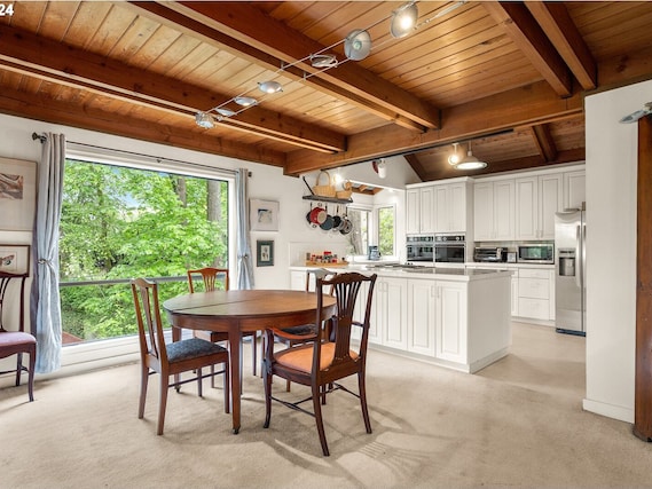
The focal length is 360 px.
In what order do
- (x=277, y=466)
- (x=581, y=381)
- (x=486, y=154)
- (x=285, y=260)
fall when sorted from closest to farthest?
(x=277, y=466) → (x=581, y=381) → (x=285, y=260) → (x=486, y=154)

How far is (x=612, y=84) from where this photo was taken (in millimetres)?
2478

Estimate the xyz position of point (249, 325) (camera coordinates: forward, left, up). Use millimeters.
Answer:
(2234, 473, -502)

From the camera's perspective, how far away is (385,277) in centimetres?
398

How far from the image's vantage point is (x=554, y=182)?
541 cm

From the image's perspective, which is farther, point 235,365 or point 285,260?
point 285,260

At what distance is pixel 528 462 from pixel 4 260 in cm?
411

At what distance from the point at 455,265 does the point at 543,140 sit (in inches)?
90.2

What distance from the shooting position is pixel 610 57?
2465 millimetres

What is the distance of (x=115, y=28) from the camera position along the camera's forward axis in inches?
87.5

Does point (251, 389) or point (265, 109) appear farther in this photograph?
point (265, 109)

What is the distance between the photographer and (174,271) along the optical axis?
19.0 feet

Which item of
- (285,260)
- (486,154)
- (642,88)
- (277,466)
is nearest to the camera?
(277,466)

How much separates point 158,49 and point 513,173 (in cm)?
532

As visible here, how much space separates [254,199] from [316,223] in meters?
1.07

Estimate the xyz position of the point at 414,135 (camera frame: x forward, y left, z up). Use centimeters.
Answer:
(375, -92, 113)

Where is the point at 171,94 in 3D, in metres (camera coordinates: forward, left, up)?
(2.93, 1.25, 1.21)

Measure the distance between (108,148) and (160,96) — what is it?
1170 mm

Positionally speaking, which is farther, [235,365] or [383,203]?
[383,203]

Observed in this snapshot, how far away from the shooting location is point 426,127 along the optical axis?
3580mm

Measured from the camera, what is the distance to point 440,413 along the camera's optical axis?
2.52 m

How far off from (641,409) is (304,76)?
117 inches

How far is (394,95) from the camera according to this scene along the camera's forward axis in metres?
2.96
